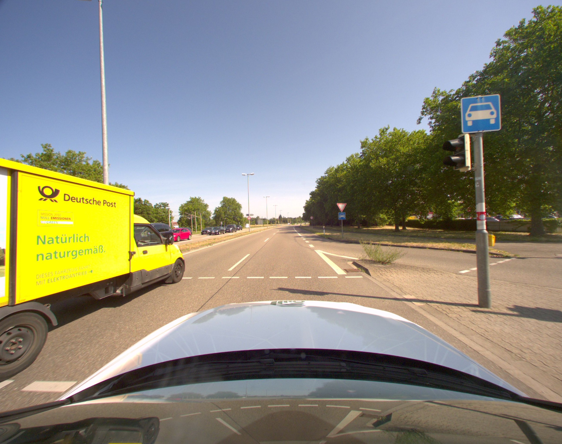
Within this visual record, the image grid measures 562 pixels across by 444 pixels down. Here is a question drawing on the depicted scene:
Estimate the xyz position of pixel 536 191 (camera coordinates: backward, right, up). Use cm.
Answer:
(-1316, 1577, 178)

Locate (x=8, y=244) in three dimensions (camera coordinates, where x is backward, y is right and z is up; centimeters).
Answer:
(-217, -285, -24)

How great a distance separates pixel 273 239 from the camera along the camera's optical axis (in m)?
19.7

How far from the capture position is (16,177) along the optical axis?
2237 millimetres

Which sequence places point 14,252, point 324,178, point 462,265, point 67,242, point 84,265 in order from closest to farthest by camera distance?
point 14,252
point 67,242
point 84,265
point 462,265
point 324,178

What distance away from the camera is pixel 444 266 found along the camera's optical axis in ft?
22.1

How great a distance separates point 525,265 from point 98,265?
11072 millimetres

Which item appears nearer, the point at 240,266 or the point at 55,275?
the point at 55,275

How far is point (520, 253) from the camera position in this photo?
8.82 meters

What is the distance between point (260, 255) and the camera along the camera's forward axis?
10214 mm

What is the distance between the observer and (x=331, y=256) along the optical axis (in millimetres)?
9467

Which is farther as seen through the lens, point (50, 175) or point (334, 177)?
point (334, 177)

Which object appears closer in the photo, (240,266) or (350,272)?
(350,272)

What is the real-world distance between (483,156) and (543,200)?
172 inches

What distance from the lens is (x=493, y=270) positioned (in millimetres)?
6088

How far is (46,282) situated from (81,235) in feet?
2.24

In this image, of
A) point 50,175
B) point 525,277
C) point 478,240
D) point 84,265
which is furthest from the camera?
point 478,240

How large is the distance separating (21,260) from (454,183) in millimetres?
23506

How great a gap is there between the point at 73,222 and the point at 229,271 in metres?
4.38

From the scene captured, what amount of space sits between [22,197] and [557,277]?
10.2 metres

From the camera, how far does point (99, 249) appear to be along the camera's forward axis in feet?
10.6

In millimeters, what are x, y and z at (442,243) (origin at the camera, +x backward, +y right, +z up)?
(-11992, 9007, -1301)

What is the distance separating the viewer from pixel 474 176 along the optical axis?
64.8 ft
